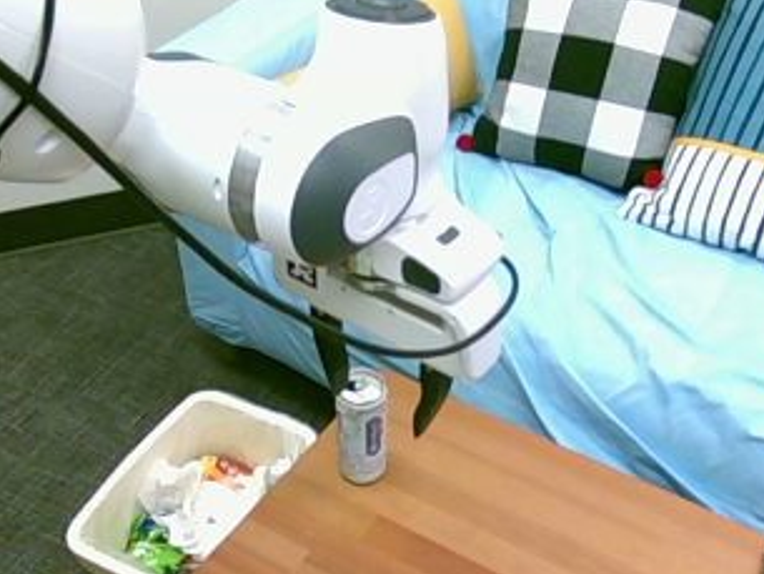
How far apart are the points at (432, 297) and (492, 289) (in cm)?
4.5
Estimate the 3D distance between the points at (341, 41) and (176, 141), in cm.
11.4
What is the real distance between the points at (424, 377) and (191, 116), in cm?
27.9
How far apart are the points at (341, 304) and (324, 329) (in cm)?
5.1
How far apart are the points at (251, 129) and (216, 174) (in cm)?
3.4
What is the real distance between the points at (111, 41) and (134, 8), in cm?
1.9
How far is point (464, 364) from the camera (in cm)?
71.5
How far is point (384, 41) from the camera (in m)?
0.570
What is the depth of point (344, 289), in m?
0.754
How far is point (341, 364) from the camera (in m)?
0.837
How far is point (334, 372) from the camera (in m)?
0.841
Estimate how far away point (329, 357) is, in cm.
83.2
